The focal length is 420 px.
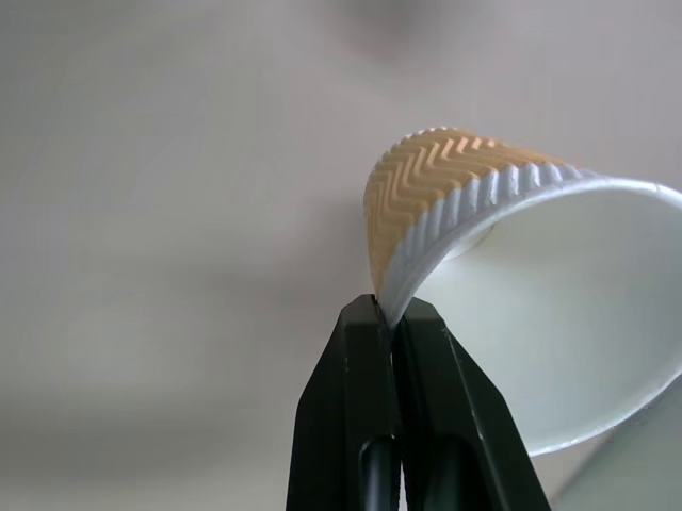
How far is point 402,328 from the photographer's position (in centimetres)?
7.5

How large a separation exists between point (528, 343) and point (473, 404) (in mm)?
68

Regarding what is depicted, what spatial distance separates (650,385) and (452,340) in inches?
2.28

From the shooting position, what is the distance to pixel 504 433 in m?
0.062

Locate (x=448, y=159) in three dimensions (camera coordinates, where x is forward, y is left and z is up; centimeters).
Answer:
(9.8, -2.6, 2.2)

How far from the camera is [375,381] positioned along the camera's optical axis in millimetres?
65

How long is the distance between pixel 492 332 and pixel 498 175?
69 mm

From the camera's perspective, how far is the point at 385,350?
0.231ft

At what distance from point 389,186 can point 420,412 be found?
0.194 feet

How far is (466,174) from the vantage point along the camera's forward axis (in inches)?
3.26

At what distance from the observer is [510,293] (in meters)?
0.133

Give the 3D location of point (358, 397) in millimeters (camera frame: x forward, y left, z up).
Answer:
(63, -3, -21)

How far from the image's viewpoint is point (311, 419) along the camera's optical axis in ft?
0.209

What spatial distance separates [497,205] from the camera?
70 mm

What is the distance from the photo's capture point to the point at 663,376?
0.093m

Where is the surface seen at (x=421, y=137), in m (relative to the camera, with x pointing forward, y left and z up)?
(0.123, -0.025, 0.035)
